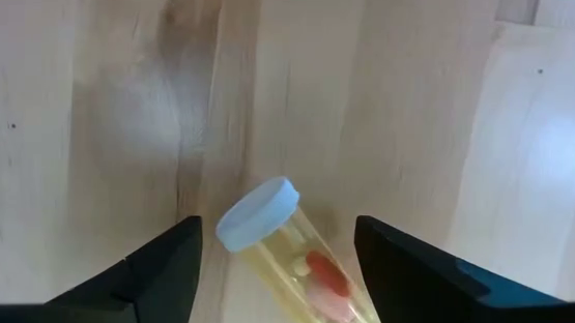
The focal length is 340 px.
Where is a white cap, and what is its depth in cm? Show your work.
Location: (260, 213)
Opposite edges: (223, 242), (292, 187)
Apparent size = √((292 - 223)² + (242 - 187)²) = 88 px
Physical size ≈ 2.8 cm
Distance = focal length · physical size / apparent size = 340 · 2.8 / 88 = 10.8 cm
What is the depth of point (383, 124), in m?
0.114
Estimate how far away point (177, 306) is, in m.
0.079
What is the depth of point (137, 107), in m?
0.109
